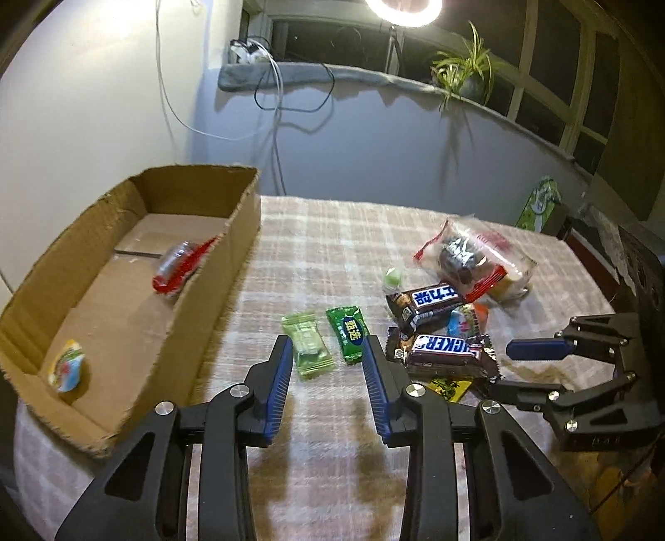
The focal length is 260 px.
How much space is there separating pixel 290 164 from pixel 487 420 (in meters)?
0.715

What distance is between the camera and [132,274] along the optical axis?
0.616 ft

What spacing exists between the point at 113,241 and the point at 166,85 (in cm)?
35.1

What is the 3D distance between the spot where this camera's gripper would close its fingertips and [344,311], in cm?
6.5

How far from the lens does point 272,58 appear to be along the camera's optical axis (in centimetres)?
45.6

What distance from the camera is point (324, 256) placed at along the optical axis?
0.794 feet

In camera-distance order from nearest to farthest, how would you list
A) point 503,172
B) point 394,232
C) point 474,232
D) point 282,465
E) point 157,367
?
point 157,367
point 282,465
point 474,232
point 394,232
point 503,172

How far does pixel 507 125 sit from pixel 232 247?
886 millimetres

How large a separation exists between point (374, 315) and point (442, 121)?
674 millimetres

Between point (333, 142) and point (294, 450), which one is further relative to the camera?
point (333, 142)

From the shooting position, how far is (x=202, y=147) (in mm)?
569

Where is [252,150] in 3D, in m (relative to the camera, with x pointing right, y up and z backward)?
(-0.206, 0.344, -0.620)

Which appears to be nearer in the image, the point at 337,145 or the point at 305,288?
the point at 305,288

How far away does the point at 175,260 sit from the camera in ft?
0.479

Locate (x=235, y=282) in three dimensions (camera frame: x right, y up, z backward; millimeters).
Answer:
(-77, -6, -204)

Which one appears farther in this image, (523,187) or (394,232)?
(523,187)

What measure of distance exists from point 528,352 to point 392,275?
0.454 ft

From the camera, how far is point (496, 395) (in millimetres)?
133

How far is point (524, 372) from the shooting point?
164 mm

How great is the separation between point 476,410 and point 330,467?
3.57 inches

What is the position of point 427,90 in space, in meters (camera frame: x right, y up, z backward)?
(0.267, 0.495, -0.513)

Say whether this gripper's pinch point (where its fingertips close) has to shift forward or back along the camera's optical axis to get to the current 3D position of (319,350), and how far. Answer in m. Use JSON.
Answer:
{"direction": "forward", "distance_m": 0.038}

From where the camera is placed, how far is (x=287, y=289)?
20.6 centimetres

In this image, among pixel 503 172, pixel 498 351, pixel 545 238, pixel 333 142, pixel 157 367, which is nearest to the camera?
pixel 157 367

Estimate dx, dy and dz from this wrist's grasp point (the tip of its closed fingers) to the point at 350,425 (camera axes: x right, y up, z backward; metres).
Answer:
(0.013, -0.053, -0.001)

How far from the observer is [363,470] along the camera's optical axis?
112 mm

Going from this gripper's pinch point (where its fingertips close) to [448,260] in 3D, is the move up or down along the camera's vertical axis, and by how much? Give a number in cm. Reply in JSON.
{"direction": "up", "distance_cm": 4.9}
